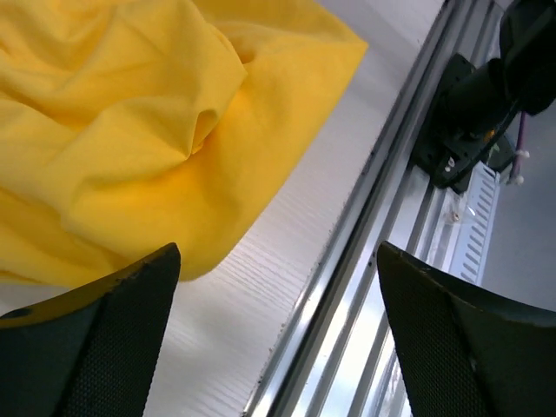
Which of these is closer to the viewer: the point at <493, 402> or the point at <300, 76>?
Answer:
point at <493, 402>
Which of these is closer to the viewer: the point at <459, 94> or the point at <294, 380>?
Answer:
point at <294, 380>
Which of these is closer to the viewer: the point at <19, 320> or the point at <475, 165>?
Answer:
point at <19, 320>
Range to the point at <394, 307>? [centimeters]
Answer:
12.7
